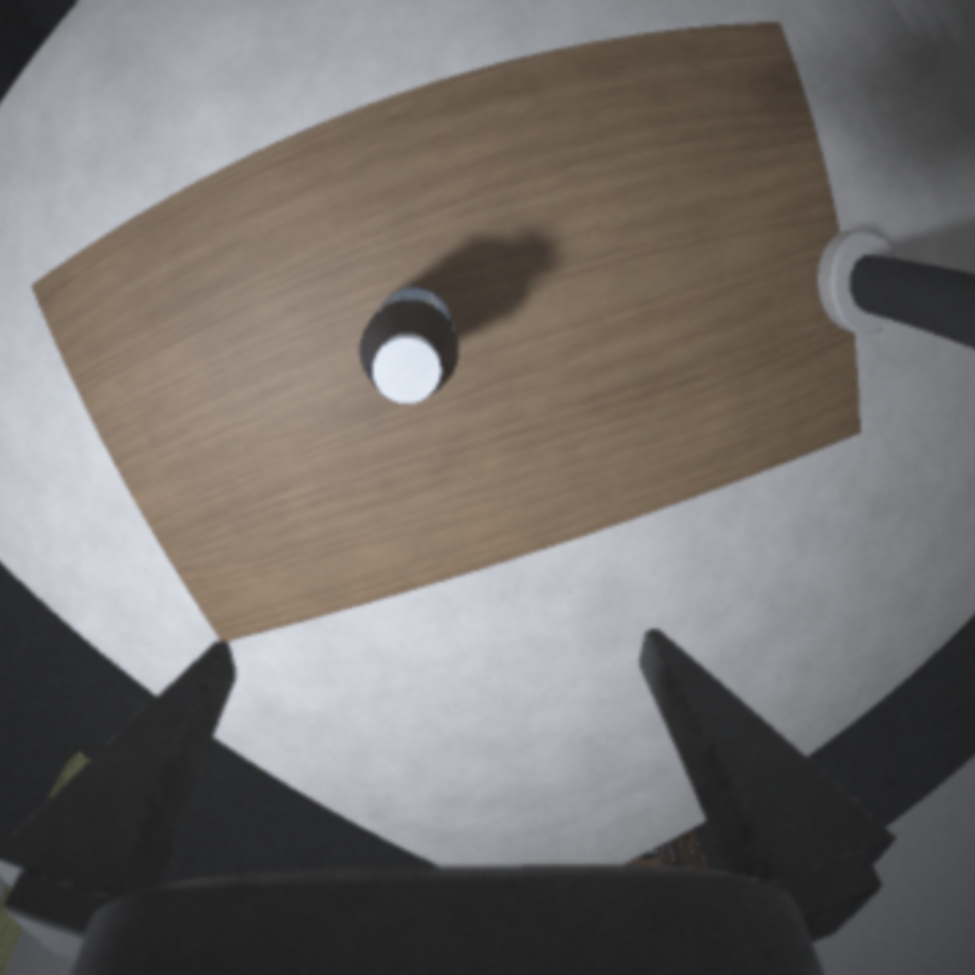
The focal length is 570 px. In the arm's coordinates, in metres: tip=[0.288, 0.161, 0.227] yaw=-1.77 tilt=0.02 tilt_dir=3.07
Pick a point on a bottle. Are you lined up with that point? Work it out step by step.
Bottle: at (407, 353)
Spot straight below the gripper: (428, 379)
Offset right in the picture ≈ -0.009 m
Offset up in the picture ≈ 0.011 m
Picture right, in the arm's axes = (cos(yaw), sin(yaw)) = (cos(-1.77), sin(-1.77)) = (-0.198, -0.980)
Picture up, in the arm's axes = (-sin(yaw), cos(yaw)) = (0.980, -0.198)
Move = offset right × picture right + offset up × picture up = -0.009 × (-0.198, -0.980) + 0.011 × (0.980, -0.198) = (0.013, 0.007) m
New position = tip + move = (0.288, 0.161) + (0.013, 0.007) = (0.301, 0.168) m
Length of the move = √(0.013² + 0.007²) = 0.015 m
Lined up (within 0.02 m)? 0.015 < 0.02, so yes
